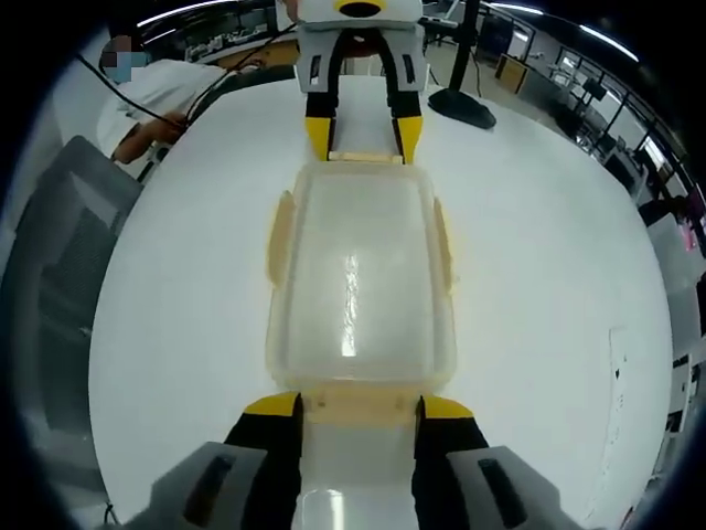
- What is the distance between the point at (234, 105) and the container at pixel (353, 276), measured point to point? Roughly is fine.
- About 37 centimetres.
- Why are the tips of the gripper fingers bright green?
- They aren't green; the tips of the gripper fingers are yellow.
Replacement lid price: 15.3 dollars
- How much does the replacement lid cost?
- The replacement lid costs 15.3 dollars.
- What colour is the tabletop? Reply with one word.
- White
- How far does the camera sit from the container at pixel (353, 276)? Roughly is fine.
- Somewhere near 14 centimetres.
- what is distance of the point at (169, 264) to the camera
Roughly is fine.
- Estimated at 15 centimetres.
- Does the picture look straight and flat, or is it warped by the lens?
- Warped, with a fisheye look
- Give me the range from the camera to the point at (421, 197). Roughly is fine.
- Maybe 17 centimetres.
